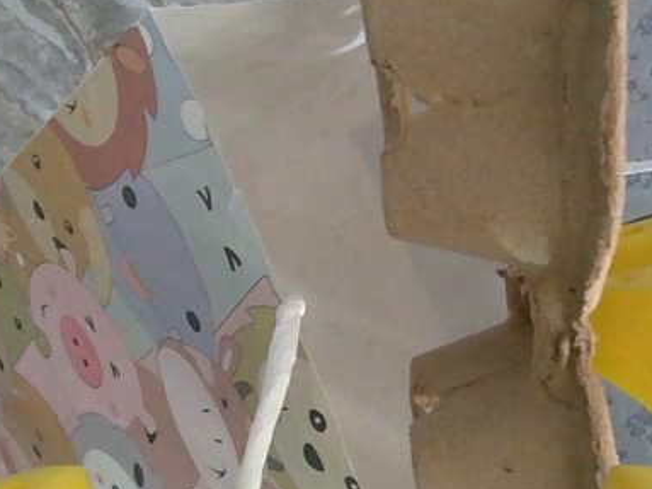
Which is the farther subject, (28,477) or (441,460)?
(441,460)

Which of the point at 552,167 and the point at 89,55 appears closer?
the point at 552,167

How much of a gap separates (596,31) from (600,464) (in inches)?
3.40

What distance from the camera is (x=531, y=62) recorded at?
0.409 ft

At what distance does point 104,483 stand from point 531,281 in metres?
0.183

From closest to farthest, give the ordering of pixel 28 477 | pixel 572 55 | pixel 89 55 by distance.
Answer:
pixel 28 477
pixel 572 55
pixel 89 55

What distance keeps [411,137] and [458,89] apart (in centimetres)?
1.5

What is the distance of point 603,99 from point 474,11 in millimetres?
31

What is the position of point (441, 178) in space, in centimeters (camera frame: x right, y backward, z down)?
(2.5, -14.2, -1.4)

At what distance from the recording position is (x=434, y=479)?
16.3cm

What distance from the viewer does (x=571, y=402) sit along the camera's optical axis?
0.473 ft

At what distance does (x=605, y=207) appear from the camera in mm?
118

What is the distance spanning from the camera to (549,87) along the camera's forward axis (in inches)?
4.89

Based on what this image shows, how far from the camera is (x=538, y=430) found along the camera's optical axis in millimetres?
148

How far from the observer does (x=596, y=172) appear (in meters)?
0.118

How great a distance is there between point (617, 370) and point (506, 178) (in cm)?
5.1

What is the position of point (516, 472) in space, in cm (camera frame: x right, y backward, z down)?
(4.3, -15.0, 5.2)

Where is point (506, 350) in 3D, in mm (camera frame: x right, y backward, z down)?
(47, -173, 28)

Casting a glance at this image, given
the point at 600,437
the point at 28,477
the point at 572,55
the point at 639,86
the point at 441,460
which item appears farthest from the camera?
the point at 639,86

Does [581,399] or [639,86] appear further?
[639,86]

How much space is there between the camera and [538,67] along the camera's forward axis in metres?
0.124

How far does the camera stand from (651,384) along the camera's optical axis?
0.457 feet

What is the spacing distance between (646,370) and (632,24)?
2.629ft
